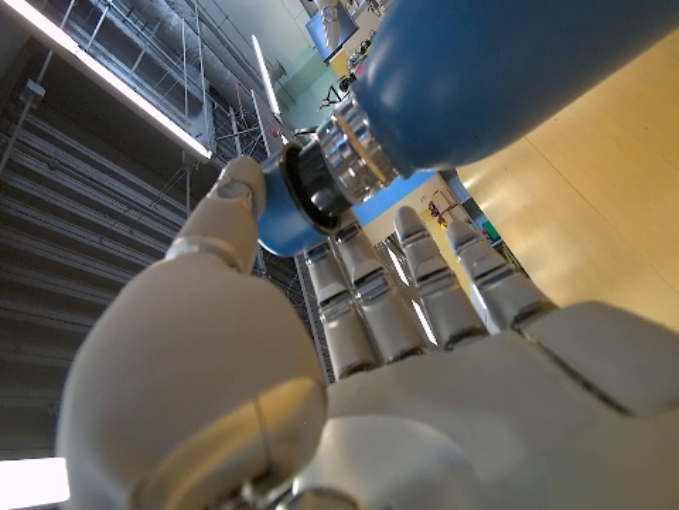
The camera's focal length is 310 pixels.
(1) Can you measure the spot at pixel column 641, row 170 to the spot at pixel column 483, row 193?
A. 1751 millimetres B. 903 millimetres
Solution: B.
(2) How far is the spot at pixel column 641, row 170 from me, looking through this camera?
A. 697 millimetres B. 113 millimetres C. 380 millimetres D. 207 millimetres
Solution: C.
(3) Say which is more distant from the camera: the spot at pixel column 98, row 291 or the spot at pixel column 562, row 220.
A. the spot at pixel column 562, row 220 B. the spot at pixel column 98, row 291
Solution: B.
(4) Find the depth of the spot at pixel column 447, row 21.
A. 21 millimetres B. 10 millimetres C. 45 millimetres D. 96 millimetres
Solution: D.
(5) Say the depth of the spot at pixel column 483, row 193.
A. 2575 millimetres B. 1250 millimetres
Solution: B.
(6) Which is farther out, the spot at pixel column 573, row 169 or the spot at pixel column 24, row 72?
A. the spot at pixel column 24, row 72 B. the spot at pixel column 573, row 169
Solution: A.
